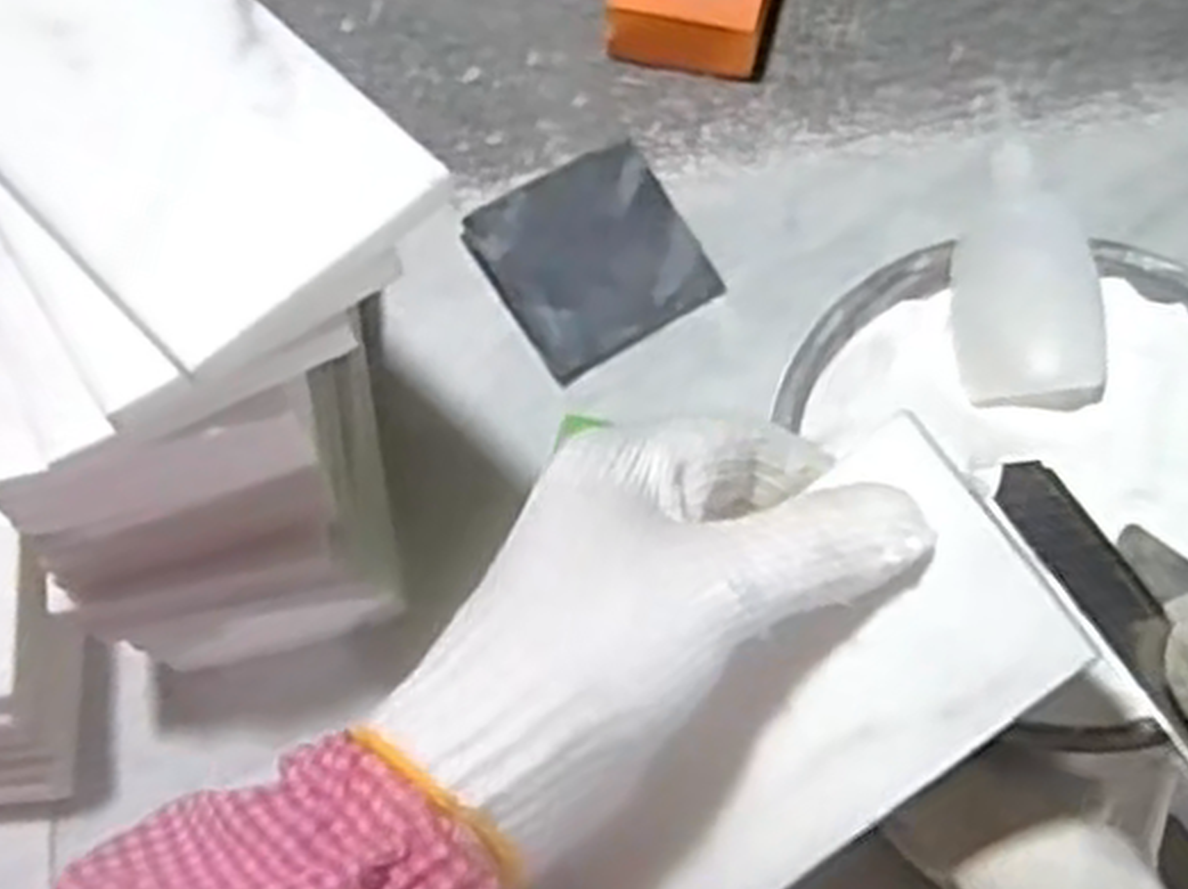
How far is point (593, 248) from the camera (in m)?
0.504
